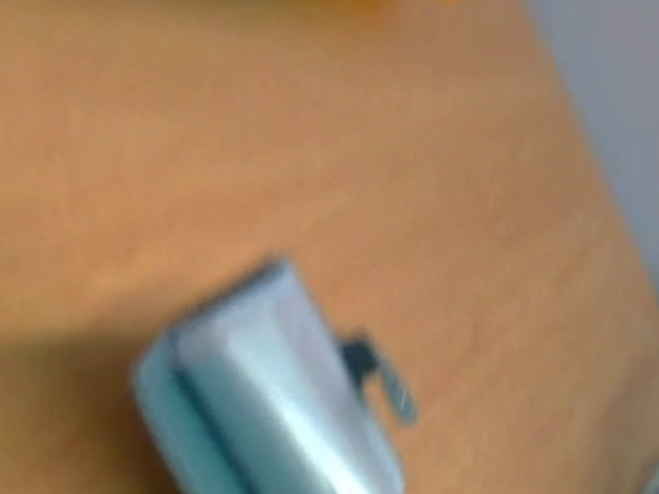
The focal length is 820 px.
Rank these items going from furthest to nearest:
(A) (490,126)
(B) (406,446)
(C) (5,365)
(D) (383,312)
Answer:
(A) (490,126) → (D) (383,312) → (B) (406,446) → (C) (5,365)

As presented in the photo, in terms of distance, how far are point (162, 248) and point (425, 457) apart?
160mm

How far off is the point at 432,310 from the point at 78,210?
0.210 m

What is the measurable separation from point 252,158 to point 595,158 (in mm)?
465

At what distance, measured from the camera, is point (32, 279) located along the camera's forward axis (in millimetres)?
240

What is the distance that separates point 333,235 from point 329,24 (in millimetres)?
132

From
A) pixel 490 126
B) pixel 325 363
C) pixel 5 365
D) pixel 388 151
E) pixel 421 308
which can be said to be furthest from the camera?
pixel 490 126

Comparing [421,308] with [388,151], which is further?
[388,151]

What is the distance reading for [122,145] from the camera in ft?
0.957

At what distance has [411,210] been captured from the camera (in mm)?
441

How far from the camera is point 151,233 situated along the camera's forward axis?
0.287 metres

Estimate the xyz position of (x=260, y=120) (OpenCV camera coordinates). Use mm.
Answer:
(-31, -55, 365)

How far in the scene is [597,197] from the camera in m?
0.684

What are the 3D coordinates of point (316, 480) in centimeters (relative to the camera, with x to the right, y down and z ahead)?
(-0.4, 6.9, 23.9)

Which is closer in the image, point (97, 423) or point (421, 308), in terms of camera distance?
point (97, 423)

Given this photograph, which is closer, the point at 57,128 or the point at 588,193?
the point at 57,128

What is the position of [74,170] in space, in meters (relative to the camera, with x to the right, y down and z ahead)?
(-0.085, -0.026, 0.270)

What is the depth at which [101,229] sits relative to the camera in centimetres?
26.9

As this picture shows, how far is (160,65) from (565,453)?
31.6 cm

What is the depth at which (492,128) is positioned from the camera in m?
0.569

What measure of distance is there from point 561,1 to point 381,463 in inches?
21.10

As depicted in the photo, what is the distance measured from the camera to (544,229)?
57.5 centimetres

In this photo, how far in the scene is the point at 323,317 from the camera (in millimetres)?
347
